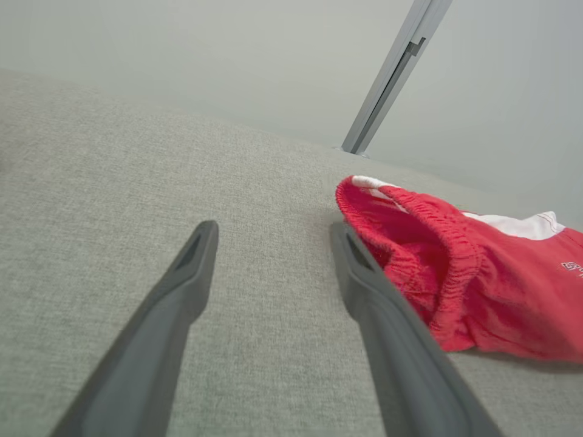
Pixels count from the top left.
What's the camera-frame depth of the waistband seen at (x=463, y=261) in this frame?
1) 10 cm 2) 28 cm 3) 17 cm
3
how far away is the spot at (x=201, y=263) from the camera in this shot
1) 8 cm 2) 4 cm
1
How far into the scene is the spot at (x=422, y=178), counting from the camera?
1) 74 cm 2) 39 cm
2
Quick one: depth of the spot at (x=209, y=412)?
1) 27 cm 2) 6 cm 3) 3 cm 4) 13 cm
4
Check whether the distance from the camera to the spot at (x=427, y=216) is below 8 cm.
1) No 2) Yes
1
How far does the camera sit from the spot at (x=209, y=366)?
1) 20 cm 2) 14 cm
2
